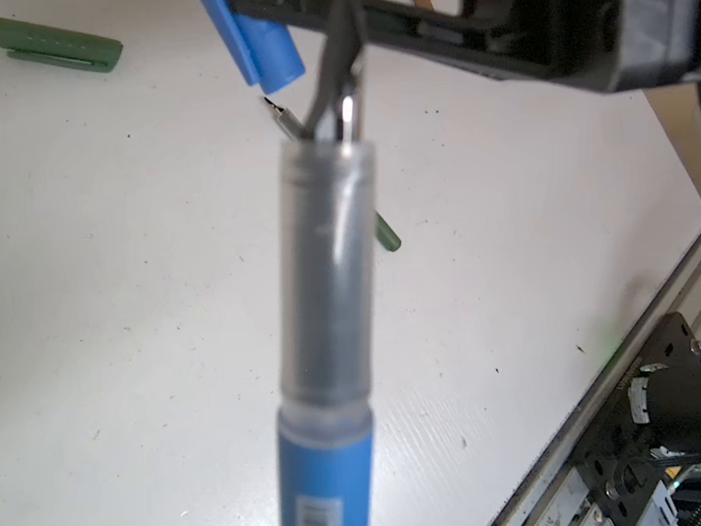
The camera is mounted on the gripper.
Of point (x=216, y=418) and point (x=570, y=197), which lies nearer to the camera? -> point (x=216, y=418)
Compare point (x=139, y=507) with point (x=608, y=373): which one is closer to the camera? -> point (x=139, y=507)
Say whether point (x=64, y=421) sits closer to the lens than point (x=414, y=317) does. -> yes
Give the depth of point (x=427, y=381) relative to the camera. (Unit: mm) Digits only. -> 341
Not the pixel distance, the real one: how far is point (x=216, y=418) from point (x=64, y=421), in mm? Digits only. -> 72
